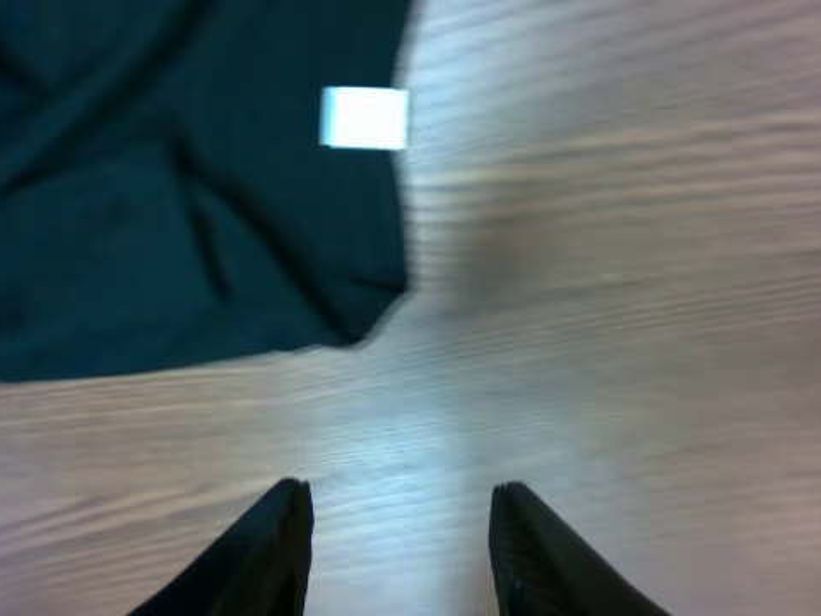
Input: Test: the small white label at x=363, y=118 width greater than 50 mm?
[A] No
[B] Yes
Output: [A] No
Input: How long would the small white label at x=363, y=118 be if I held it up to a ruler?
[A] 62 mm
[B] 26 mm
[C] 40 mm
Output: [C] 40 mm
